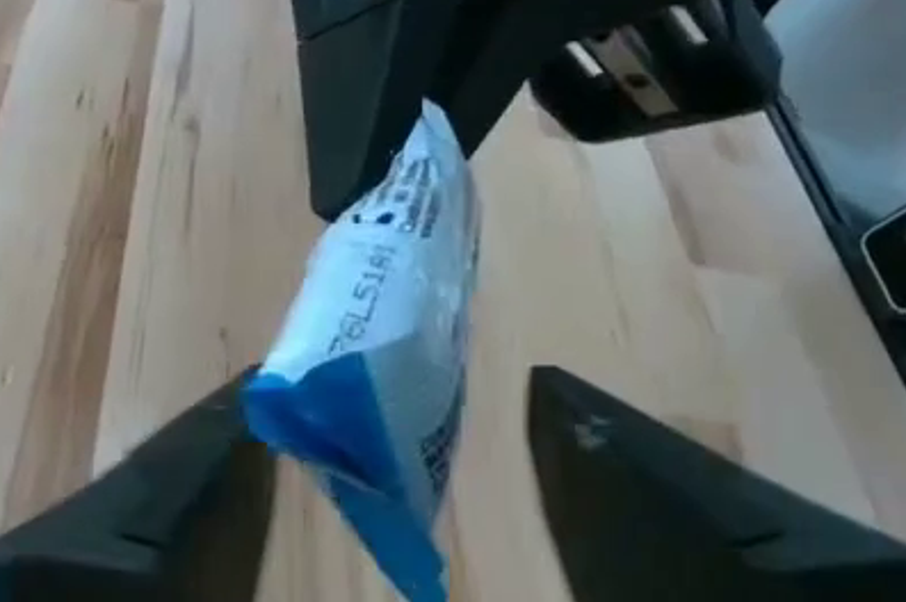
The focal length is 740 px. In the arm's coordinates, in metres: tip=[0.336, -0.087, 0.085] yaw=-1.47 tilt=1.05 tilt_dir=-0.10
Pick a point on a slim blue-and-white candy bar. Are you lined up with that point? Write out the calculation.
Slim blue-and-white candy bar: pixel (389, 324)
Spot straight below the gripper: (412, 403)
Offset right in the image ≈ -0.015 m
Offset up in the image ≈ -0.007 m (measured in the arm's xy plane; from this camera angle, the point appears above the landing spot)
Image right, in the arm's axes = (cos(yaw), sin(yaw)) = (cos(-1.47), sin(-1.47)) = (0.101, -0.995)
Image up, in the arm's axes = (-sin(yaw), cos(yaw)) = (0.995, 0.101)
Move = offset right * image right + offset up * image up = -0.015 * (0.101, -0.995) + (-0.007) * (0.995, 0.101) = (-0.008, 0.014) m
New position = tip + move = (0.336, -0.087) + (-0.008, 0.014) = (0.328, -0.073) m
Length of the move = sqrt((-0.008)^2 + 0.014^2) = 0.016 m
Lined up (within 0.02 m)? 0.016 < 0.02, so yes
